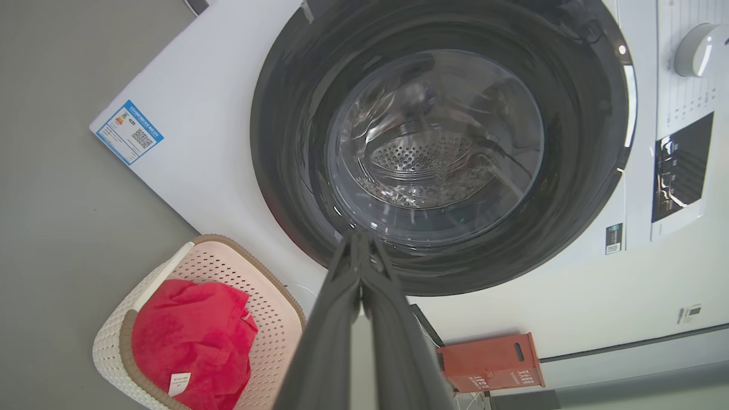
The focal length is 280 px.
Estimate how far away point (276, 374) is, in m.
0.466
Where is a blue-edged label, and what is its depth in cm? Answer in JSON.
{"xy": [130, 135], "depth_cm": 40.2}
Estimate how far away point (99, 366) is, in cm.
30.2
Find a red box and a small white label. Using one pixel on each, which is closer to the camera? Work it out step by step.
Red box: pixel (494, 363), depth ≈ 116.4 cm
Small white label: pixel (180, 379), depth ≈ 35.3 cm
Comparison: 35.3 < 116.4
Closer to the camera: small white label
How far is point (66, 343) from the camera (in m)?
0.315
